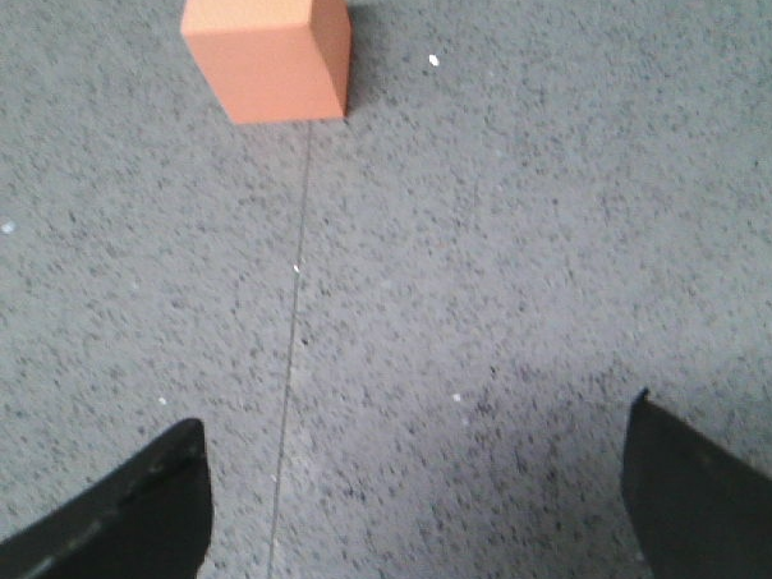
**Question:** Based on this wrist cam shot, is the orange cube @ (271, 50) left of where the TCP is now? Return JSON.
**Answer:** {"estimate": true}

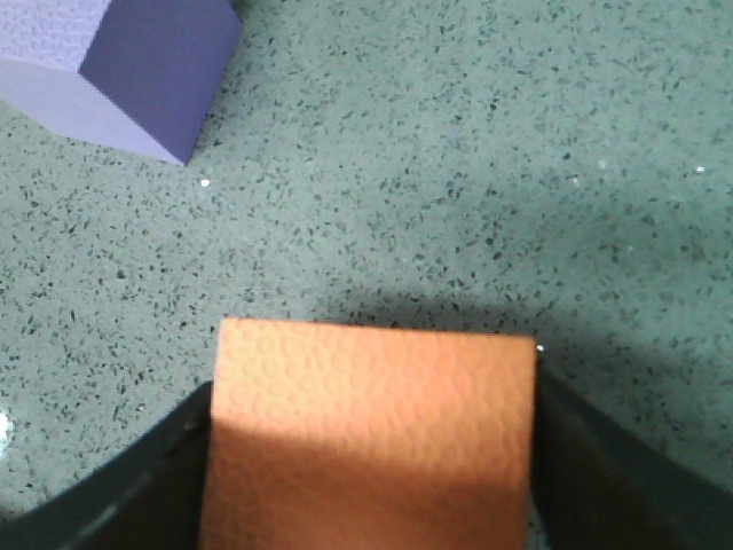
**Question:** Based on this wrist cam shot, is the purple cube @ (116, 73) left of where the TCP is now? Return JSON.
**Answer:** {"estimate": true}

